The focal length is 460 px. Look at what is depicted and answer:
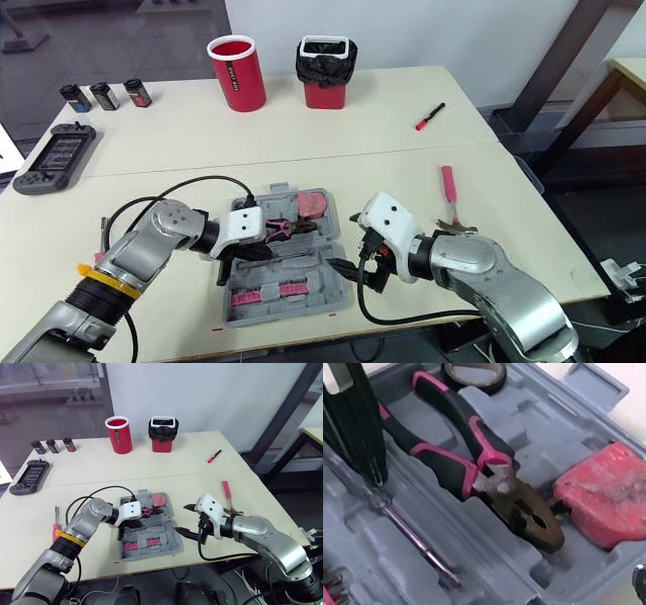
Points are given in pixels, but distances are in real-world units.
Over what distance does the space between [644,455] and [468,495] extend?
0.346 feet

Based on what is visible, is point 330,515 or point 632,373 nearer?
point 330,515

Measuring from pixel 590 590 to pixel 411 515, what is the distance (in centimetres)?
9.8

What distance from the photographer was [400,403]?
1.010 feet

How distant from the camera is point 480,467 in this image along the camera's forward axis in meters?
0.268

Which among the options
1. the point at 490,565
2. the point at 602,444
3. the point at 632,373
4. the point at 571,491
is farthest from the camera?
the point at 632,373

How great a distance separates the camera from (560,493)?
10.21 inches

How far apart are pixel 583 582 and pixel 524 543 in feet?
0.116

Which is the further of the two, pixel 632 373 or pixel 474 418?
pixel 632 373

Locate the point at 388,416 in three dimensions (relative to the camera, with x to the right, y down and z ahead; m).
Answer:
(-0.060, -0.041, 0.286)

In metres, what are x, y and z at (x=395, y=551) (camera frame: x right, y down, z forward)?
(-0.045, 0.034, 0.227)

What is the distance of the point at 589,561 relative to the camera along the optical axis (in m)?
0.243

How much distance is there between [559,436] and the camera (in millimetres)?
296

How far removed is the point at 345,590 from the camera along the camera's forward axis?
215 millimetres

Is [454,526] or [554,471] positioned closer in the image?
[454,526]

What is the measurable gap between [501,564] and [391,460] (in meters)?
0.088

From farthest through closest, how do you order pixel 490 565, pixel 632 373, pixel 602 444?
pixel 632 373
pixel 602 444
pixel 490 565

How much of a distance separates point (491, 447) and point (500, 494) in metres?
0.034

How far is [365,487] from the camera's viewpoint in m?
0.253

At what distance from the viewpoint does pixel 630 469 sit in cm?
26.9

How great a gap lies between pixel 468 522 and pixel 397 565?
0.145 ft

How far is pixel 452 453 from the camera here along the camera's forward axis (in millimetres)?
266

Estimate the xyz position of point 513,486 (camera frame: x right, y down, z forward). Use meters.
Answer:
(0.015, 0.002, 0.258)
